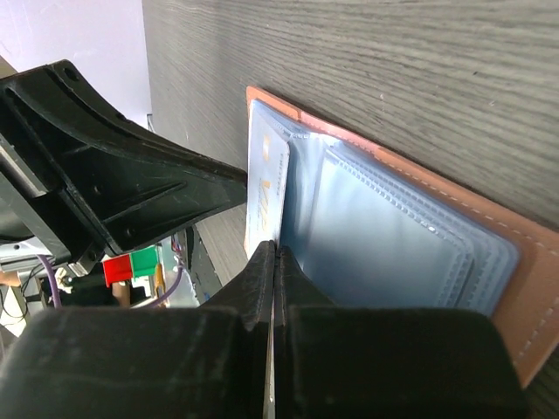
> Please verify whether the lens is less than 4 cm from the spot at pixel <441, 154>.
No
